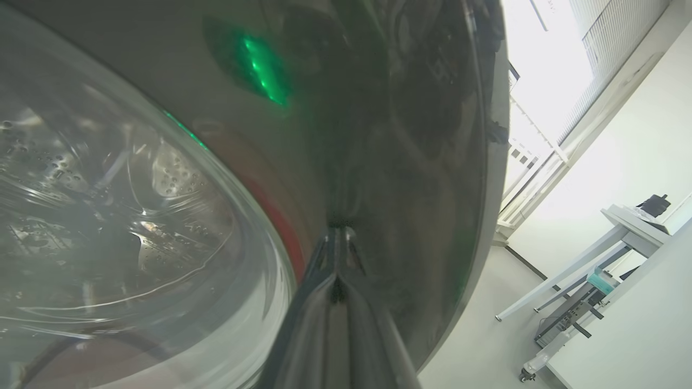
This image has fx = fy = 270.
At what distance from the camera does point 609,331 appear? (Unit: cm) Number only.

110.7

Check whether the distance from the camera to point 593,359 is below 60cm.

No

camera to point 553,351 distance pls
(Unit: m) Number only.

1.229

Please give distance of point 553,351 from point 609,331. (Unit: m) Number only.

0.248

